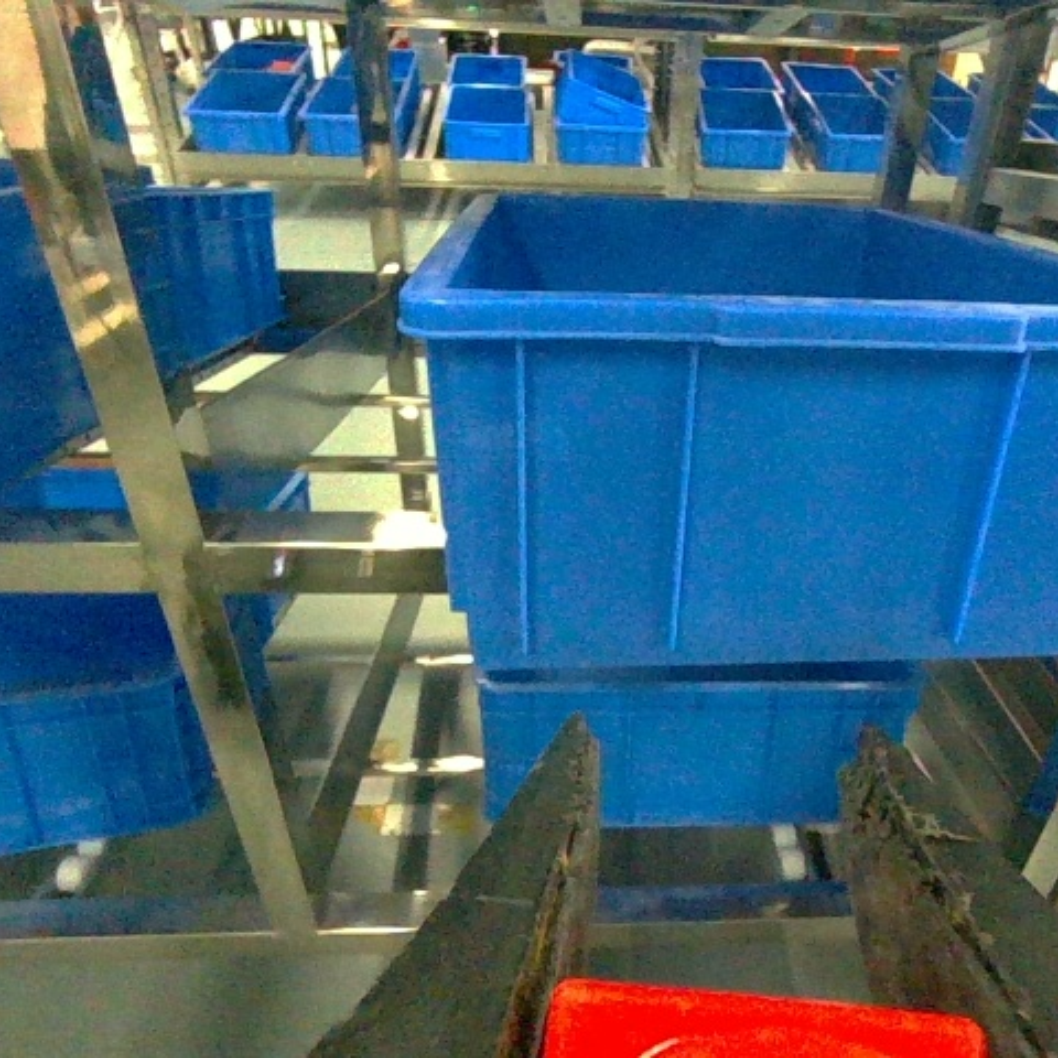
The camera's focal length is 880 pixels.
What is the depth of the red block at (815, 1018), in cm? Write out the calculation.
True span ≈ 3.4 cm
Opposite edges: (549, 1018), (966, 1018)
Span in pixels = 966 - 549 = 417 px
Distance = focal length · true span / span in pixels = 880 · 3.4 / 417 = 7.2 cm
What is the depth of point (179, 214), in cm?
83.2
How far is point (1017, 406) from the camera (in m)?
0.353
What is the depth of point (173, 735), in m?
0.797
